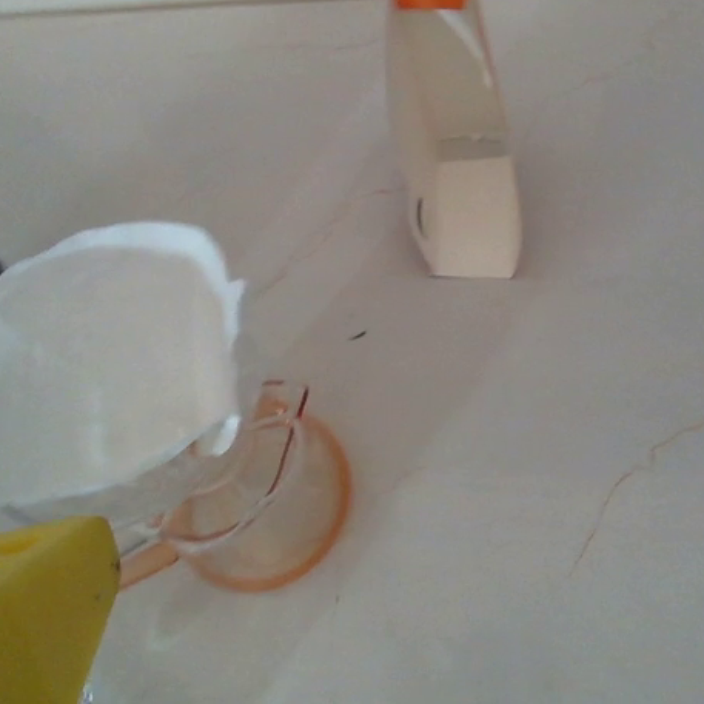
Robot, how far are your fingertips from the orange-capped bottle @ (x=456, y=151)? Roughly is fine. Write numbers in words. three hundred seventy-six millimetres
